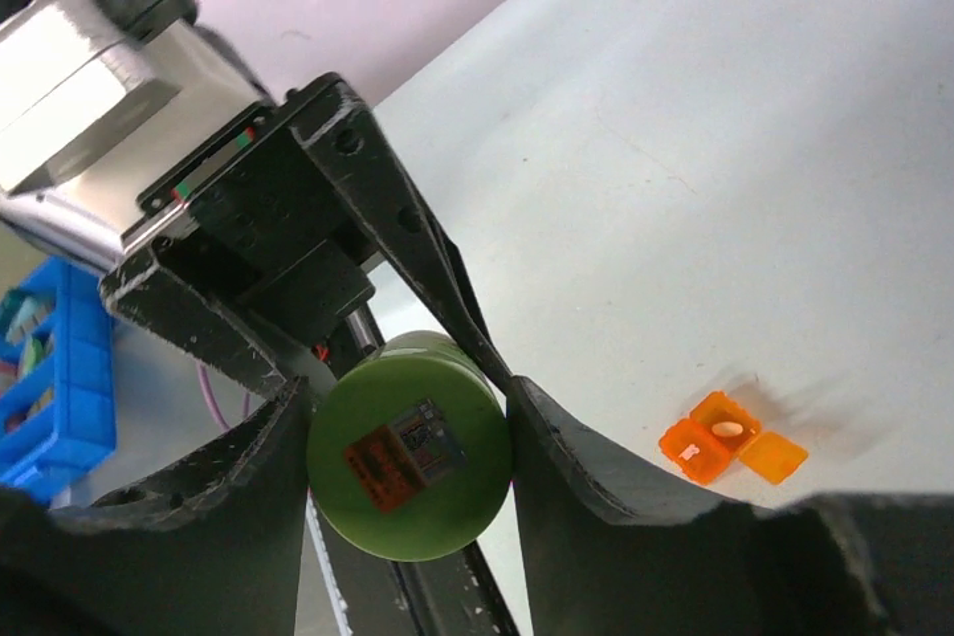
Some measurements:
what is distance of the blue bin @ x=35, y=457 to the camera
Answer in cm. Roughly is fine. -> about 67 centimetres
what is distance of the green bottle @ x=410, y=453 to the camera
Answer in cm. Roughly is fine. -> about 12 centimetres
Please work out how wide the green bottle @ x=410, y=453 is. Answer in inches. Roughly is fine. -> about 2 inches
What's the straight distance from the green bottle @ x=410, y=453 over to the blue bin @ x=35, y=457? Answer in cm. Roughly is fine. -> about 72 centimetres
